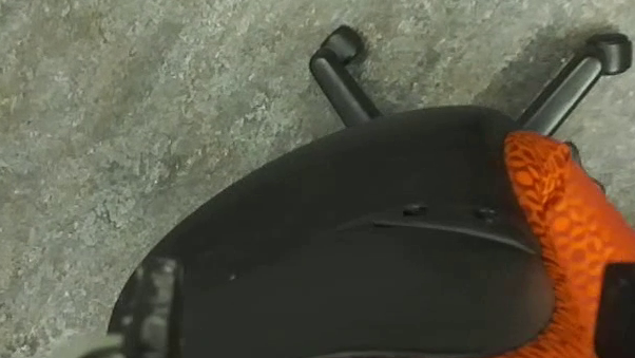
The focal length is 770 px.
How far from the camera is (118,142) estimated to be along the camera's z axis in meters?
1.237

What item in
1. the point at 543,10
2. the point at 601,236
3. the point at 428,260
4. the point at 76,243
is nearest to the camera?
the point at 428,260

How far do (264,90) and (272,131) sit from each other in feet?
0.209

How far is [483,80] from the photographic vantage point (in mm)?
1066

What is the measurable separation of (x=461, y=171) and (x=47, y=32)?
0.883 metres

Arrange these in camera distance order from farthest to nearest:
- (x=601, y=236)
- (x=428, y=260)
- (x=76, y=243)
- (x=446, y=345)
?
(x=76, y=243) → (x=601, y=236) → (x=428, y=260) → (x=446, y=345)

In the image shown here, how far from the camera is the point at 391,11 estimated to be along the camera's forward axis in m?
1.064

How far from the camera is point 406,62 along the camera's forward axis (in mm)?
1081

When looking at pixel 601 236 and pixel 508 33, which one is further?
pixel 508 33

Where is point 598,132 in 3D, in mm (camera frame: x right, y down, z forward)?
(364, -60, 1057)

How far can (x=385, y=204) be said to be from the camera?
50.9 centimetres

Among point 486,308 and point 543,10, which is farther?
point 543,10

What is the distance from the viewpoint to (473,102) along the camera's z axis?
3.534 feet

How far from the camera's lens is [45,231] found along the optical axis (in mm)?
1332

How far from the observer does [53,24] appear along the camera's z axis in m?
1.198

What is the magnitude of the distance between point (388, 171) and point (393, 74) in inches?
22.52

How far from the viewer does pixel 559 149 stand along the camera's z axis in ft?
2.034

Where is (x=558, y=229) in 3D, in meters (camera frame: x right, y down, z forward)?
(0.180, 0.038, 0.607)

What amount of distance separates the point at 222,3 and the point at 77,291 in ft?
1.946

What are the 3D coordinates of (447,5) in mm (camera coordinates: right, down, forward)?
(169, -228, 1046)

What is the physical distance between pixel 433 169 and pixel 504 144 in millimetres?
90

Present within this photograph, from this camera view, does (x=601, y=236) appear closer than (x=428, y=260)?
No

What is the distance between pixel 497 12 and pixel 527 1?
0.038m
